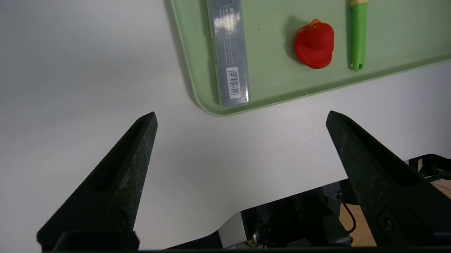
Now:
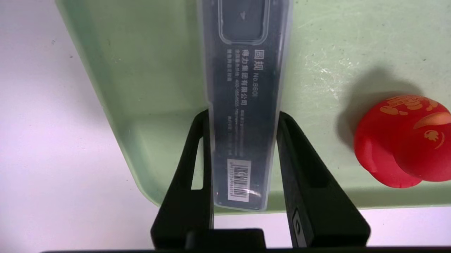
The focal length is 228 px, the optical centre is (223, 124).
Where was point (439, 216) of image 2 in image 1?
[360, 105]
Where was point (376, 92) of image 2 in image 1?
[296, 29]
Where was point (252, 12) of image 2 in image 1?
out of view
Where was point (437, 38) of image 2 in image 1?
[309, 1]
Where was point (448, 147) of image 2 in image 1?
[324, 29]
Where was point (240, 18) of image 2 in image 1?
out of view
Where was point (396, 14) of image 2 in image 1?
out of view
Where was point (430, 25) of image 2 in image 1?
out of view
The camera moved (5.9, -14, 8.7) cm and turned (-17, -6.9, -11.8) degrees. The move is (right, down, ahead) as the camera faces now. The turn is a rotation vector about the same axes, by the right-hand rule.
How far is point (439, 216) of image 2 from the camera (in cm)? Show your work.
Same point in image 1: (360, 105)
Lens distortion: small
Without the rotation = (360, 105) rotated by (17, 6.9, 11.8) degrees = (418, 65)
Disparity in y = 65 − 216 = -151 px
Pixels from centre = 65 − 124 = -59 px
Depth = (focal length × move down − pixels from centre × move ahead) / disparity = (228 × (-14) − (-59) × 8.7) / (-151) = (-3192 − (-513.3)) / (-151) = -2678.7 / (-151) = 17.7 cm
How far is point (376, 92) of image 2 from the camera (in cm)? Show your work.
Same point in image 1: (296, 29)
Lens distortion: small
Without the rotation = (296, 29) rotated by (17, 6.9, 11.8) degrees = (376, -47)
Disparity in y = -47 − 92 = -139 px
Pixels from centre = -47 − 124 = -171 px
Depth = (focal length × move down − pixels from centre × move ahead) / disparity = (228 × (-14) − (-171) × 8.7) / (-139) = (-3192 − (-1487.7)) / (-139) = -1704.3 / (-139) = 12.3 cm
